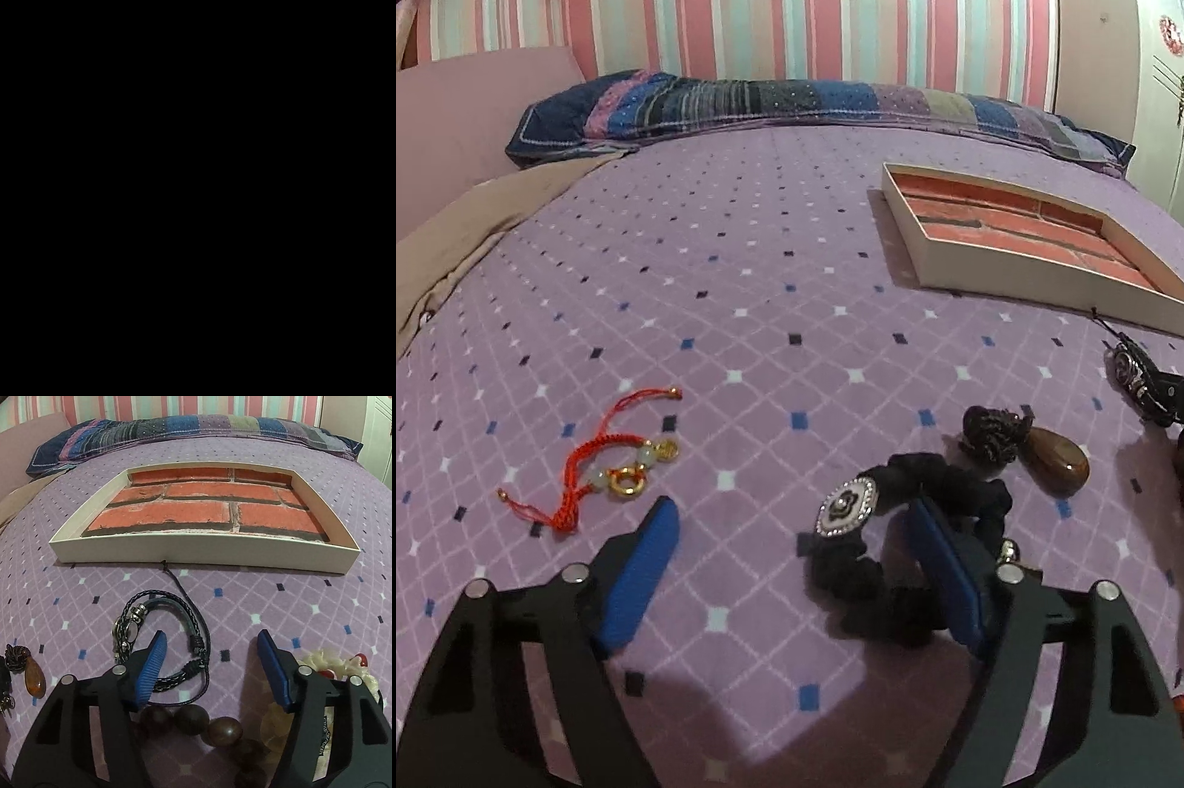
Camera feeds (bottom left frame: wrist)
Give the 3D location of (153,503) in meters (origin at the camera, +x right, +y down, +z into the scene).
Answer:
(-0.065, -0.130, 0.250)

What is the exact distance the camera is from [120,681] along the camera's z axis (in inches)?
2.74

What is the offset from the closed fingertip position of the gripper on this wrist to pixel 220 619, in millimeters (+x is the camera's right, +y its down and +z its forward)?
(7, -14, 6)

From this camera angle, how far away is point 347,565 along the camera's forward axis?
14.1cm

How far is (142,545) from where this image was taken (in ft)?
0.520

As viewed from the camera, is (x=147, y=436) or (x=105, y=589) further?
(x=147, y=436)

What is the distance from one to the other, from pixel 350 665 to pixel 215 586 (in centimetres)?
11.8

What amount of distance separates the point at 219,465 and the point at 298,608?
0.296 meters

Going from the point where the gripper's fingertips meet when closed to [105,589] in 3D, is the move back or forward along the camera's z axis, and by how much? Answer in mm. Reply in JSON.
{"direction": "forward", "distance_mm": 28}

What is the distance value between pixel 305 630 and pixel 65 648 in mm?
194

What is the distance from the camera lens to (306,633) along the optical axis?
0.121 metres

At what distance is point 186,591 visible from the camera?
15.2cm

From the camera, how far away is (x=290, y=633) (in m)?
0.123

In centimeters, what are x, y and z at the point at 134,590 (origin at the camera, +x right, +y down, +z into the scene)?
(-5.3, -0.1, 15.5)

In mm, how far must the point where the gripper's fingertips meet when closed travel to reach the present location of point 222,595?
37

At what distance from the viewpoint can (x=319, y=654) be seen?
9.0 centimetres

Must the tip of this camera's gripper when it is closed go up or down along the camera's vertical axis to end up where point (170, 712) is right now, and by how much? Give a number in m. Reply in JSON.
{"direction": "down", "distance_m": 0.033}

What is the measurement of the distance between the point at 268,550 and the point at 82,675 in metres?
0.179

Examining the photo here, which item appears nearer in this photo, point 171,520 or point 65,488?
point 171,520

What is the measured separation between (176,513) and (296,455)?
616 mm

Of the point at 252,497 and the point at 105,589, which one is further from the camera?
the point at 252,497

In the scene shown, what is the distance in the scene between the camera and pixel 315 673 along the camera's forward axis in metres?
0.065

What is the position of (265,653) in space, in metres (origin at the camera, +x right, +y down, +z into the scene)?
(0.039, 0.035, 0.098)

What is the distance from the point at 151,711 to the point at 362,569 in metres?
0.249

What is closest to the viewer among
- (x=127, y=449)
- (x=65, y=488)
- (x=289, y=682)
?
(x=289, y=682)

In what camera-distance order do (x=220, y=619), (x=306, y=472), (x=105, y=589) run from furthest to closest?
(x=306, y=472) > (x=105, y=589) > (x=220, y=619)

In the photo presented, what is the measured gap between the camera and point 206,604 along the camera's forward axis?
0.143m
